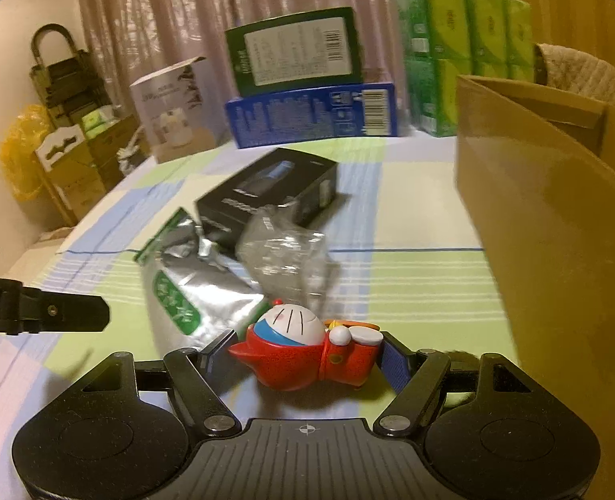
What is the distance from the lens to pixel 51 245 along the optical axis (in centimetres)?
102.6

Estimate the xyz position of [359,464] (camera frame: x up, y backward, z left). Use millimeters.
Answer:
(-39, -44, -10)

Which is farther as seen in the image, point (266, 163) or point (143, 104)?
point (143, 104)

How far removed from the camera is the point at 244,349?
119mm

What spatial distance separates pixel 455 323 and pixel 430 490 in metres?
0.17

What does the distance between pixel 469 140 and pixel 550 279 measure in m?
0.17

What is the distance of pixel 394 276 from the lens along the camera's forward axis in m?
0.22

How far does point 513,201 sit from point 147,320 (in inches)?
11.54

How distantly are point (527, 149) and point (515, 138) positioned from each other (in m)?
0.01

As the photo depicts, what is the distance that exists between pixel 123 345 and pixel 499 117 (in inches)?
13.09

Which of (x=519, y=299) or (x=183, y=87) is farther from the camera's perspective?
(x=183, y=87)

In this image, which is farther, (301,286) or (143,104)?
(143,104)

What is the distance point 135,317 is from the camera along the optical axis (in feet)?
0.77

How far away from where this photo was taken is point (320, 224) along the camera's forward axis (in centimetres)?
29.0

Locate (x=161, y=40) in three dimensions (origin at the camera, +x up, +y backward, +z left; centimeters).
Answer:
(115.3, -119.0, 78.7)

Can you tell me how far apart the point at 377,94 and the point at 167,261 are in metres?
0.37

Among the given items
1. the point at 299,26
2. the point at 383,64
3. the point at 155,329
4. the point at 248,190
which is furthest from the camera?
the point at 383,64

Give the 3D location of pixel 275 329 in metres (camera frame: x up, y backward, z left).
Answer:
(-0.033, -0.122, 0.013)

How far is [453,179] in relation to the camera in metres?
0.32

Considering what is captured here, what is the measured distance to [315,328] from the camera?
0.408ft

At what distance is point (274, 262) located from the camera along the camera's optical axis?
17.5cm

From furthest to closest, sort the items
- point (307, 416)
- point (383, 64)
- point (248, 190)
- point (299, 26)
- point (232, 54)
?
point (383, 64)
point (232, 54)
point (299, 26)
point (248, 190)
point (307, 416)

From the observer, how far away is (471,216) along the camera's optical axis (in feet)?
0.84
